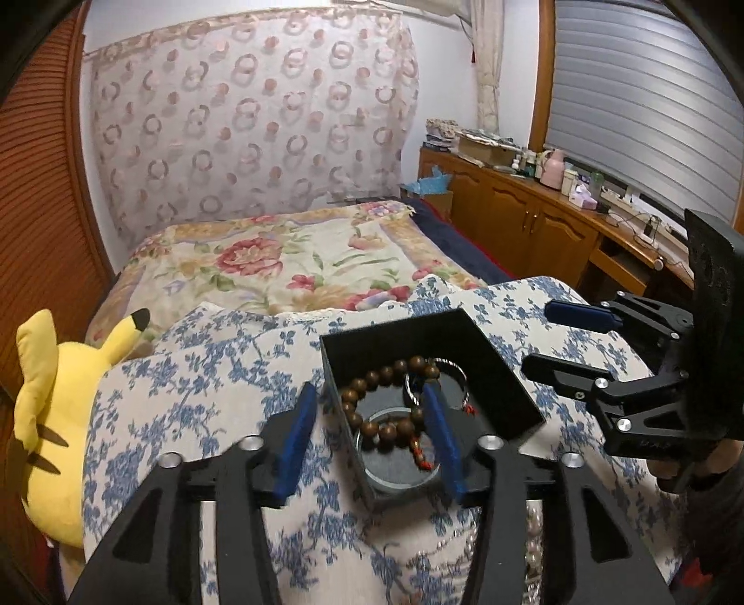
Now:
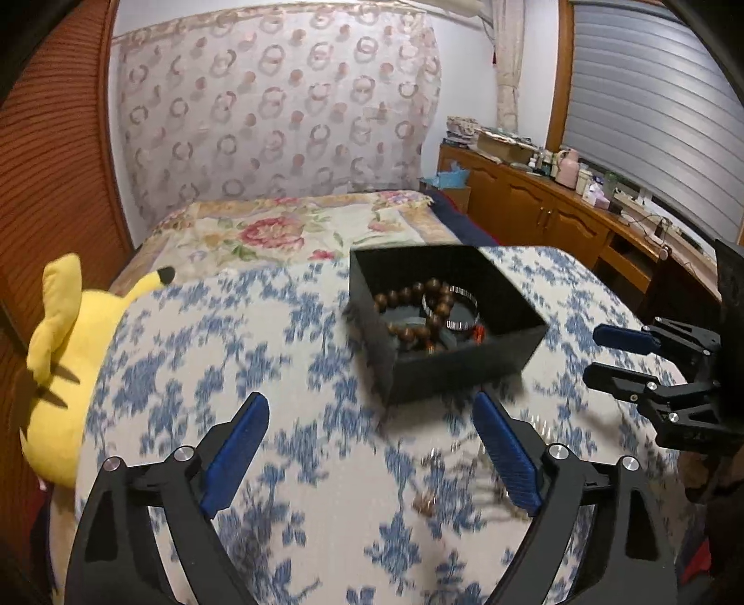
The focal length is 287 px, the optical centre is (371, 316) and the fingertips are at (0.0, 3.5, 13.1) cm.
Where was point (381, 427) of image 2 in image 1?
[366, 534]
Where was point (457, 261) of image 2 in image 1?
[443, 330]
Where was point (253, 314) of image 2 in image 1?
[224, 402]
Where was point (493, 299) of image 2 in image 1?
[484, 373]
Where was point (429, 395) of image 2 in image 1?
[414, 498]
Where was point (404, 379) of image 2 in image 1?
[383, 496]
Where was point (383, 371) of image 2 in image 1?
[362, 480]
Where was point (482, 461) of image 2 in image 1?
[466, 555]
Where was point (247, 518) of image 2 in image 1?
out of view
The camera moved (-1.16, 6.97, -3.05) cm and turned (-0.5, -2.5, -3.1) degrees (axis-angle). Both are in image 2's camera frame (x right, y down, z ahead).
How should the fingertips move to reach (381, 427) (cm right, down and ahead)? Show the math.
Match in image 1: (366, 534)
Lens distortion: too large to triangulate
Depth ≈ 18.6 cm
Right of the camera ≈ 0.7 cm
Down from the camera ≈ 7.6 cm
From the fingertips = (right, down, depth) − fingertips = (0.7, 7.6, 18.6) − (0.0, 3.5, 13.1) = (0.7, 4.1, 5.5) cm
Between the fingers? no
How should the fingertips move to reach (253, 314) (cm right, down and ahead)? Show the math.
Match in image 1: (224, 402)
Lens distortion: too large to triangulate
Depth ≈ 25.9 cm
Right of the camera ≈ -11.3 cm
Down from the camera ≈ -0.2 cm
From the fingertips = (right, down, depth) − fingertips = (-11.3, -0.2, 25.9) − (0.0, 3.5, 13.1) = (-11.3, -3.7, 12.8) cm
Between the fingers? no
